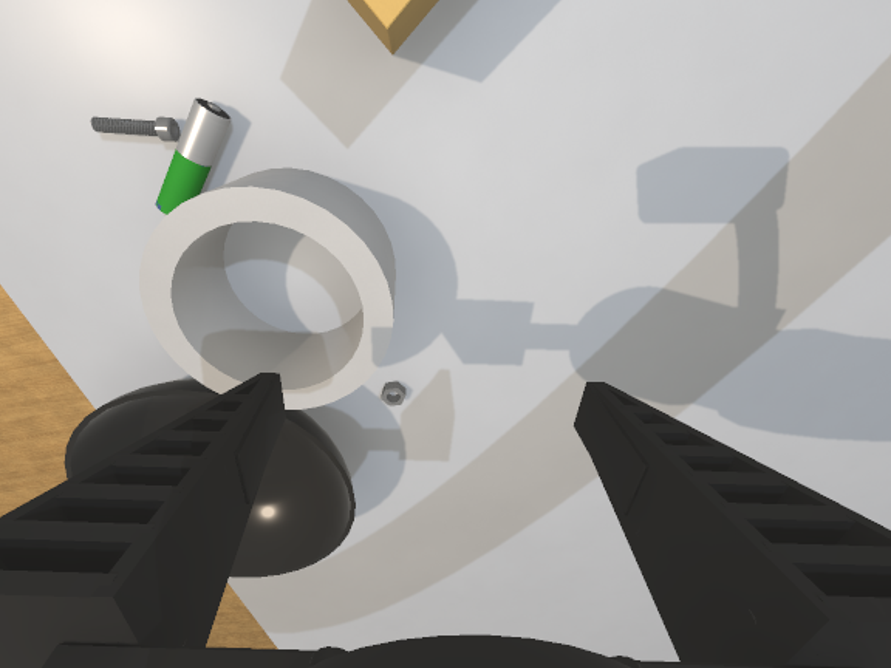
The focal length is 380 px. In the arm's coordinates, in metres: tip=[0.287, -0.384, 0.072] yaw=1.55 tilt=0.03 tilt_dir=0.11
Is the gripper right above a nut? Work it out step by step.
Nut: at (393, 398)
Where the gripper would land: (420, 280)
Offset right in the image ~ -0.012 m
Offset up in the image ~ -0.076 m
Image right, in the arm's axes = (cos(yaw), sin(yaw)) = (cos(1.55), sin(1.55)) = (0.021, 1.000)
Image up, in the arm's axes = (-sin(yaw), cos(yaw)) = (-1.000, 0.021)
Move = offset right * image right + offset up * image up = -0.012 * (0.021, 1.000) + (-0.076) * (-1.000, 0.021) = (0.076, -0.014) m
Target = tip + move = (0.287, -0.384) + (0.076, -0.014) = (0.363, -0.398) m
Distance to move = sqrt(0.076**2 + (-0.014)**2) = 0.077 m
Lined up (within 0.02 m)? 0.077 >= 0.02, so no
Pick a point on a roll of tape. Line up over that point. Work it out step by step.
Roll of tape: at (228, 328)
Where the gripper would land: (420, 280)
Offset right in the image ~ -0.094 m
Offset up in the image ~ -0.019 m
Image right, in the arm's axes = (cos(yaw), sin(yaw)) = (cos(1.55), sin(1.55)) = (0.021, 1.000)
Image up, in the arm's axes = (-sin(yaw), cos(yaw)) = (-1.000, 0.021)
Move = offset right * image right + offset up * image up = -0.094 * (0.021, 1.000) + (-0.019) * (-1.000, 0.021) = (0.017, -0.094) m
Target = tip + move = (0.287, -0.384) + (0.017, -0.094) = (0.304, -0.478) m
Distance to move = sqrt(0.017**2 + (-0.094)**2) = 0.096 m
Lined up before the move (within 0.02 m)? 0.096 >= 0.02, so no
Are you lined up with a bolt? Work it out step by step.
Bolt: at (138, 127)
Where the gripper would land: (420, 280)
Offset right in the image ~ -0.121 m
Offset up in the image ~ 0.068 m
Image right, in the arm's axes = (cos(yaw), sin(yaw)) = (cos(1.55), sin(1.55)) = (0.021, 1.000)
Image up, in the arm's axes = (-sin(yaw), cos(yaw)) = (-1.000, 0.021)
Move = offset right * image right + offset up * image up = -0.121 * (0.021, 1.000) + 0.068 * (-1.000, 0.021) = (-0.071, -0.120) m
Target = tip + move = (0.287, -0.384) + (-0.071, -0.120) = (0.216, -0.504) m
Distance to move = sqrt((-0.071)**2 + (-0.120)**2) = 0.139 m
Lined up (within 0.02 m)? 0.139 >= 0.02, so no
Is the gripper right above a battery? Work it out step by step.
Battery: at (194, 155)
Where the gripper would land: (420, 280)
Offset right in the image ~ -0.097 m
Offset up in the image ~ 0.059 m
Image right, in the arm's axes = (cos(yaw), sin(yaw)) = (cos(1.55), sin(1.55)) = (0.021, 1.000)
Image up, in the arm's axes = (-sin(yaw), cos(yaw)) = (-1.000, 0.021)
Move = offset right * image right + offset up * image up = -0.097 * (0.021, 1.000) + 0.059 * (-1.000, 0.021) = (-0.061, -0.096) m
Target = tip + move = (0.287, -0.384) + (-0.061, -0.096) = (0.226, -0.480) m
Distance to move = sqrt((-0.061)**2 + (-0.096)**2) = 0.114 m
Lined up (within 0.02 m)? 0.114 >= 0.02, so no
